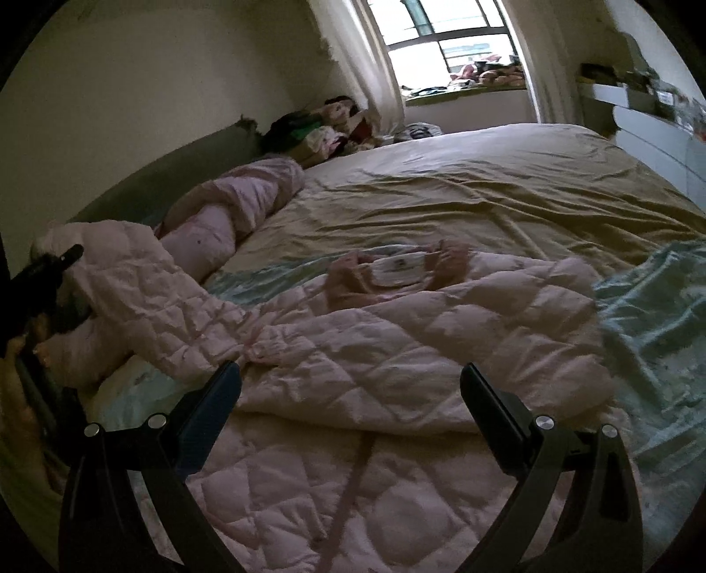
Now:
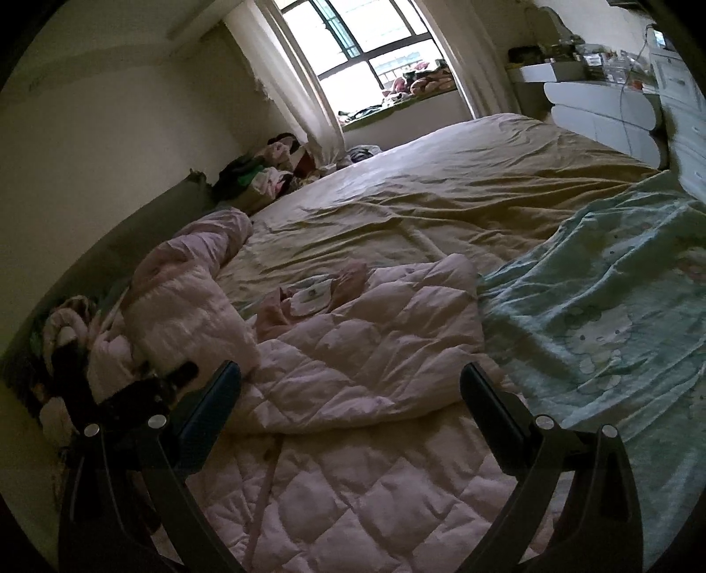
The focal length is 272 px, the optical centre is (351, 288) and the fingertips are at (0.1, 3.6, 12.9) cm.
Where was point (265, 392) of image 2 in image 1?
[357, 377]
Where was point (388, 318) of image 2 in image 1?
[513, 312]
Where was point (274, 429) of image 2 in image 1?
[369, 426]
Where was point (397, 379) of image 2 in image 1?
[531, 381]
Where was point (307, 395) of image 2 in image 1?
[422, 388]
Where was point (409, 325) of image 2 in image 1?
[540, 324]
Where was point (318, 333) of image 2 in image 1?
[429, 314]
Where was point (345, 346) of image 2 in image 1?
[466, 334]
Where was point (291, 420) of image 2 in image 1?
[398, 418]
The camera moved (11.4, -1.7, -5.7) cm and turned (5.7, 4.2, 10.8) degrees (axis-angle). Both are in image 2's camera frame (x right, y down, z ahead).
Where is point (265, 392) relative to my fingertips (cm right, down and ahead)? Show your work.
In image 1: (357, 377)
Lens distortion: too large to triangulate
Depth by eye ≈ 29.8 cm
Right of the camera ≈ -10.3 cm
Down from the camera ≈ 12.5 cm
From the fingertips = (right, down, depth) - fingertips = (-10.3, 12.5, 29.8) - (0.1, 3.6, 12.9) = (-10.4, 8.9, 16.9) cm
Between the fingers? no
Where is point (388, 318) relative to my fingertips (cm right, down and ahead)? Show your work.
In image 1: (513, 312)
Lens distortion: too large to triangulate
Depth by eye ≈ 31.1 cm
Right of the camera = (x - centre x) · depth / focal length = (388 - 351) · 31.1 / 272 = 4.2 cm
Down from the camera = (y - centre y) · depth / focal length = (318 - 288) · 31.1 / 272 = 3.4 cm
From the fingertips = (right, down, depth) - fingertips = (4.2, 3.4, 31.1) - (0.1, 3.6, 12.9) = (4.1, -0.2, 18.2) cm
Between the fingers? no
